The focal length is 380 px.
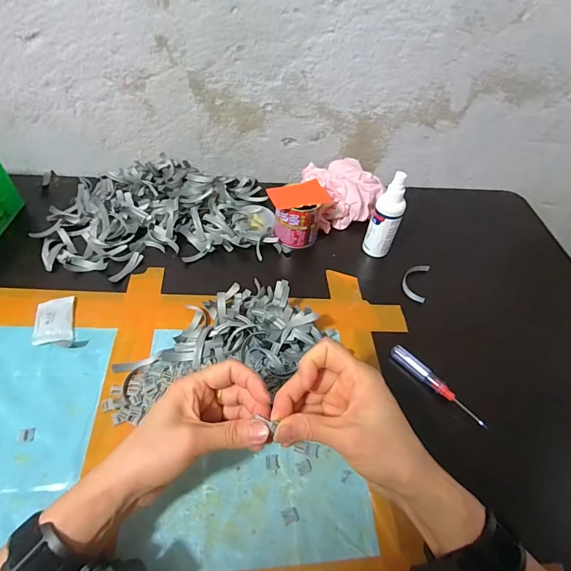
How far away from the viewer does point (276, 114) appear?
0.576m

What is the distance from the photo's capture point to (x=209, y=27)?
0.487 metres

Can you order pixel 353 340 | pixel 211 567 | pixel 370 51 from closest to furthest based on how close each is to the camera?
pixel 211 567
pixel 353 340
pixel 370 51

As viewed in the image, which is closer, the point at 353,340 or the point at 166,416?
the point at 166,416

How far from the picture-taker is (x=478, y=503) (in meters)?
0.275

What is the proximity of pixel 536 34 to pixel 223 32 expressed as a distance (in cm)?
42.6

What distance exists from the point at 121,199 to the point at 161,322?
235 millimetres

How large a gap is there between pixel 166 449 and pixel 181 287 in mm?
263

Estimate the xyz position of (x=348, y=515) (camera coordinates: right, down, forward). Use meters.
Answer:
(0.057, 0.207, 0.338)

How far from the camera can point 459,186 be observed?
70.6cm

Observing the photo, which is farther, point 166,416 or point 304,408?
point 304,408

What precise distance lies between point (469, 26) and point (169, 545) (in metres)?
0.689

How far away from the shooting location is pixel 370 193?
58.1 centimetres

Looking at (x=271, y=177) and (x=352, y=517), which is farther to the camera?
(x=271, y=177)

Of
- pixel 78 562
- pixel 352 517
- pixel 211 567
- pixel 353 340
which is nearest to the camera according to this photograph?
pixel 78 562

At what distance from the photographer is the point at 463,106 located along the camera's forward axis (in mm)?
588

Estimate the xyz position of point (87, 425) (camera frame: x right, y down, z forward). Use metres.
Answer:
(-0.192, 0.136, 0.363)

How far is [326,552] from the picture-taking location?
31.6 cm

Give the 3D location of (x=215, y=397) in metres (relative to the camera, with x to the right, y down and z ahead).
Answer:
(-0.059, 0.094, 0.315)

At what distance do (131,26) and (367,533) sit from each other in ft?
2.074

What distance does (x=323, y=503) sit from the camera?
341 millimetres

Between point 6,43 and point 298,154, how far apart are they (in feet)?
1.386

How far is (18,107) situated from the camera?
55.0cm
